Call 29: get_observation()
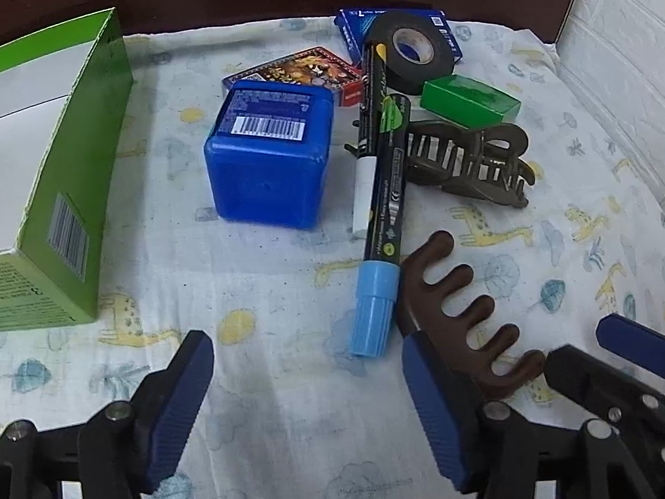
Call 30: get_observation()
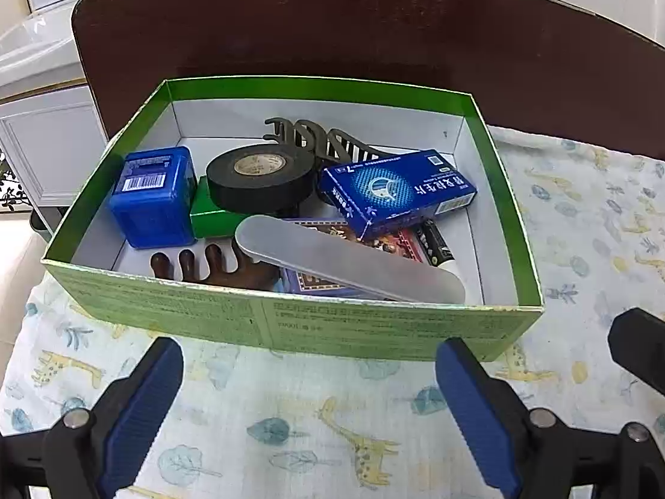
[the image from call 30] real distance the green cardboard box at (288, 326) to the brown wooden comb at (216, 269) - 9 cm
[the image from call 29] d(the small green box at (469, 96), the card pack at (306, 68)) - 11 cm
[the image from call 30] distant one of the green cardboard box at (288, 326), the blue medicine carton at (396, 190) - the blue medicine carton
